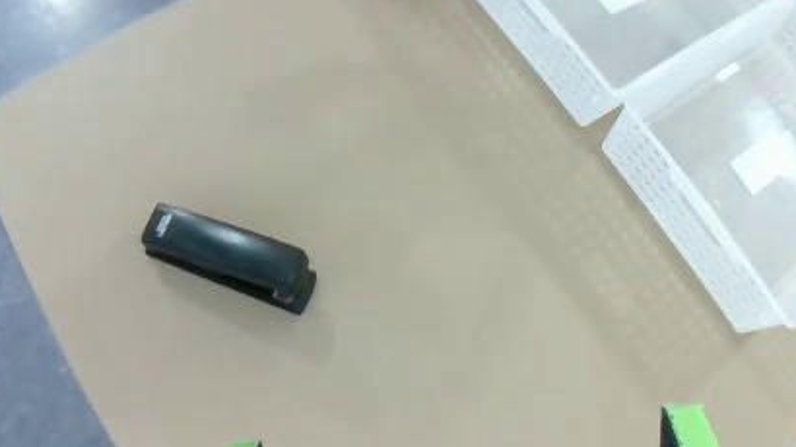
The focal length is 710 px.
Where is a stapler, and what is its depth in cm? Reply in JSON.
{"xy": [230, 257], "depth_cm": 43.4}
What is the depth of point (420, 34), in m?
0.572
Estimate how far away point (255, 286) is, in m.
0.464
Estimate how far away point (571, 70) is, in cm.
52.8
